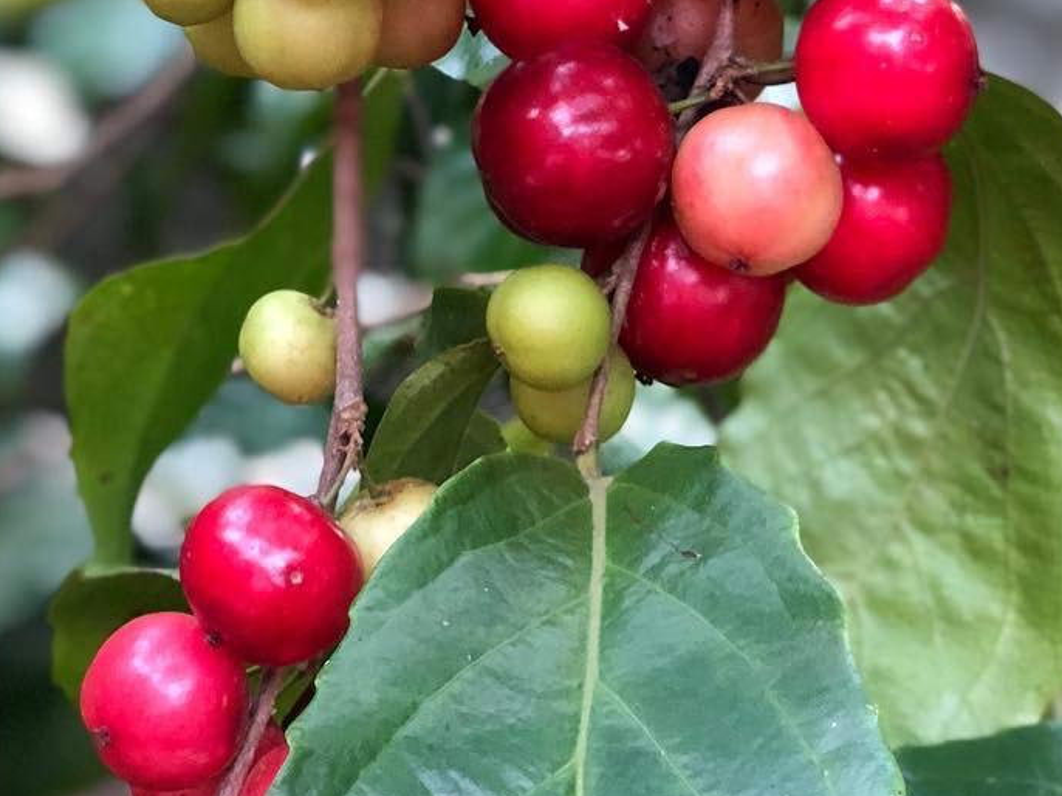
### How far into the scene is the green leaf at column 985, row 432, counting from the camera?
13.0 inches

